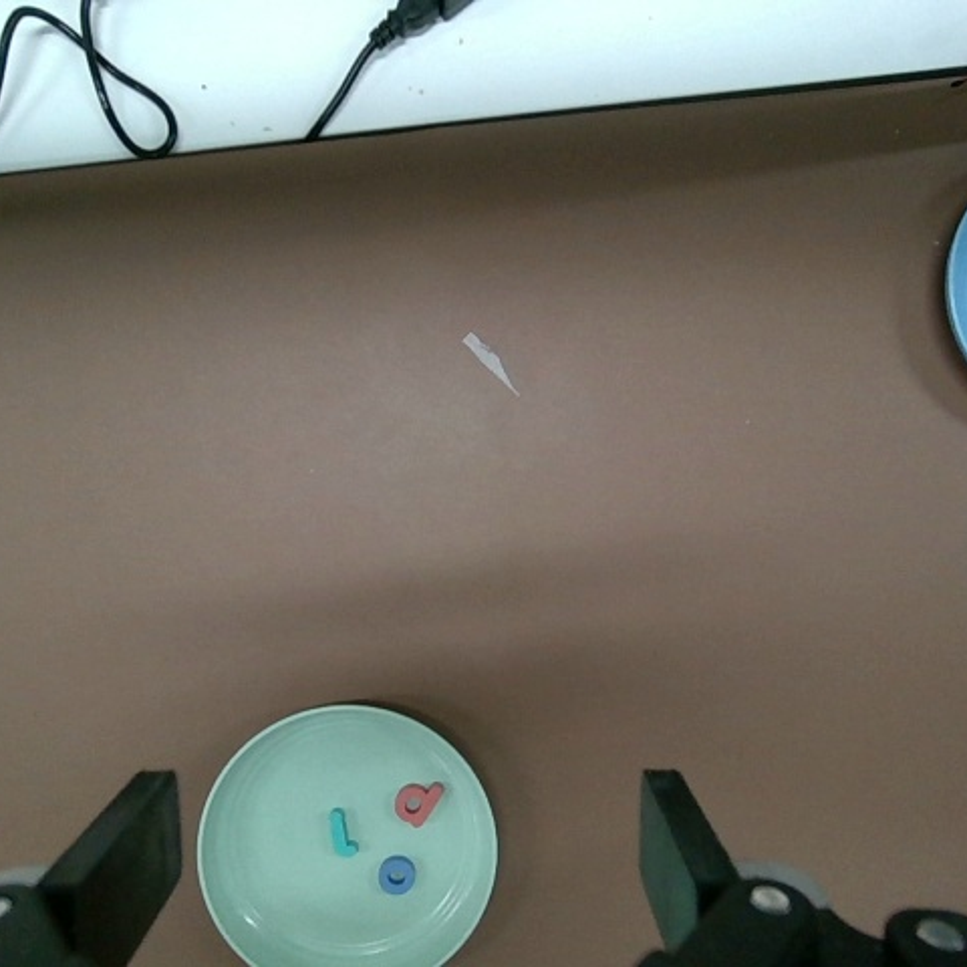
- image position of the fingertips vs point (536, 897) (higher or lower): higher
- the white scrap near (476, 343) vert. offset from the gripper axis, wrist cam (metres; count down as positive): -0.131
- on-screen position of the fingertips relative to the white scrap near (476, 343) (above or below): below
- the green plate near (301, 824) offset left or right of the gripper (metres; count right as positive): -0.100
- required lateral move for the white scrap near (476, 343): right
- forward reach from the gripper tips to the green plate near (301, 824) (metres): 0.350
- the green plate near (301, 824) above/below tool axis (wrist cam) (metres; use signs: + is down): 0.196
